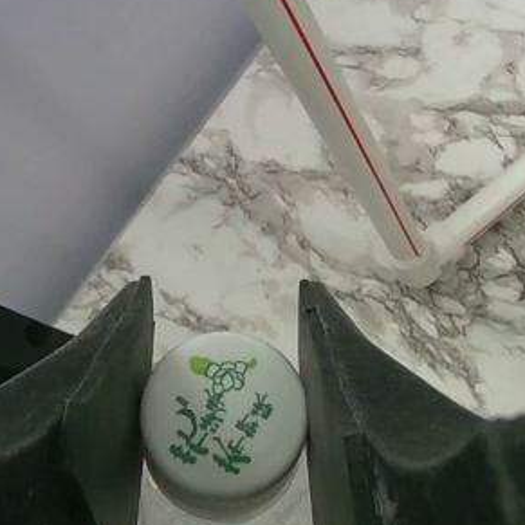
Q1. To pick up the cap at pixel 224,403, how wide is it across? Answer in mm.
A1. 27 mm

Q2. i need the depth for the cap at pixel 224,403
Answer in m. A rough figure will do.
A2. 0.12 m

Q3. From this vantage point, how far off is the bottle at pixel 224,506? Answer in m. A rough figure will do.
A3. 0.11 m

